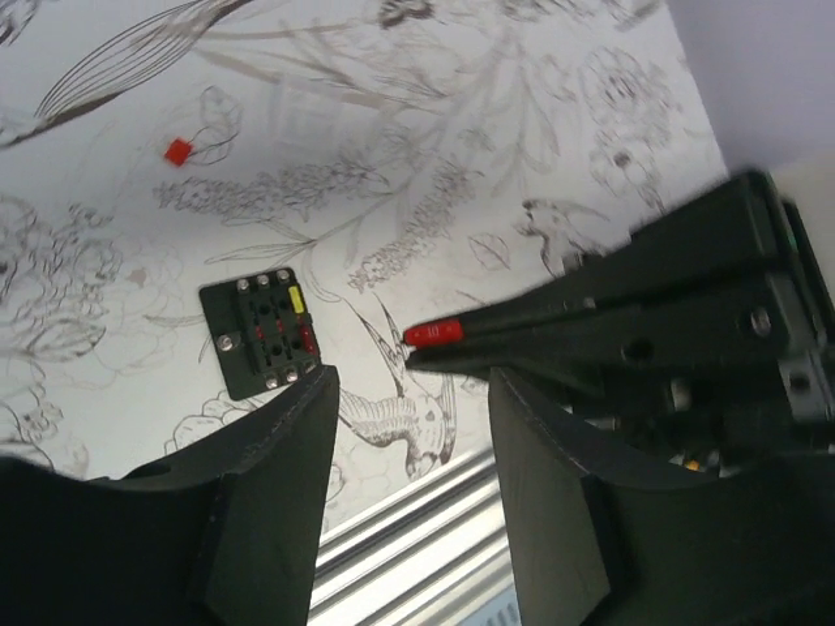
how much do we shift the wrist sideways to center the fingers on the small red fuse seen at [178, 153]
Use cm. 16.9 centimeters left
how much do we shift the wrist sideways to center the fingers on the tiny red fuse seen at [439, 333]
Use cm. 1.4 centimeters right
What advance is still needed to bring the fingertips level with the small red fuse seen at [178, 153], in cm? 24.5 centimeters
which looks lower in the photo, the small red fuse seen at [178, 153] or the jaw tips the jaw tips
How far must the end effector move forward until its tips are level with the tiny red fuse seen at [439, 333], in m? 0.028 meters
